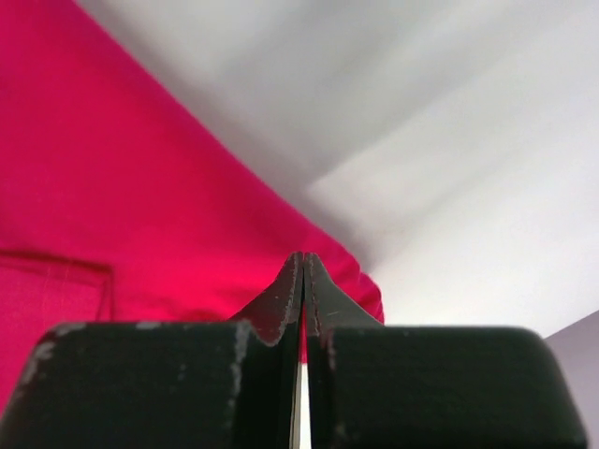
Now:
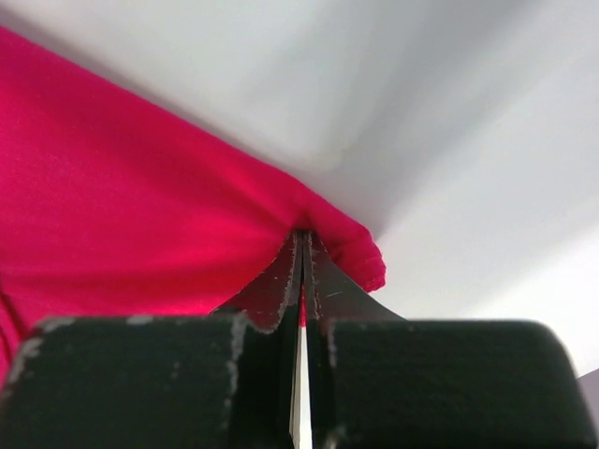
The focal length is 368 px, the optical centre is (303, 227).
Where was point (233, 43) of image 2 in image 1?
[391, 160]
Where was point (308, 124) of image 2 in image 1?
[405, 209]
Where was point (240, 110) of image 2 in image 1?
[374, 194]
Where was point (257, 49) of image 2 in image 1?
[401, 165]
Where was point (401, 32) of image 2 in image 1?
[470, 173]
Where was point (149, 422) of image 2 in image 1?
on the gripper
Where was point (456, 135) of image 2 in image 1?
[471, 227]
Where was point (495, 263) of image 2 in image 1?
[459, 297]
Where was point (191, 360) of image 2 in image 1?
on the gripper
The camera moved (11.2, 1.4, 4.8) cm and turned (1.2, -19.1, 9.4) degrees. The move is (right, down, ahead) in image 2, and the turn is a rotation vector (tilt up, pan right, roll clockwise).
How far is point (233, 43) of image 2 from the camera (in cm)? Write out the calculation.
Same point in image 1: (391, 160)
Lens distortion: small
Corrected for the turn = (391, 160) rotated by (-1.2, 19.1, -9.4) degrees = (522, 132)
Disparity in x = 522 - 233 = 289 px
Pixels from centre = 522 - 303 = 219 px
Depth = (focal length · move right - pixels from centre · move ahead) / disparity = (368 · 11.2 - 219 · 4.8) / 289 = (4121.6 - 1051.2) / 289 = 3070.4 / 289 = 10.6 cm
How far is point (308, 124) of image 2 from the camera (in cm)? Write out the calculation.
Same point in image 1: (405, 209)
Lens distortion: small
Corrected for the turn = (405, 209) rotated by (-1.2, 19.1, -9.4) degrees = (551, 184)
Disparity in x = 551 - 308 = 243 px
Pixels from centre = 551 - 303 = 248 px
Depth = (focal length · move right - pixels from centre · move ahead) / disparity = (368 · 11.2 - 248 · 4.8) / 243 = (4121.6 - 1190.4) / 243 = 2931.2 / 243 = 12.1 cm
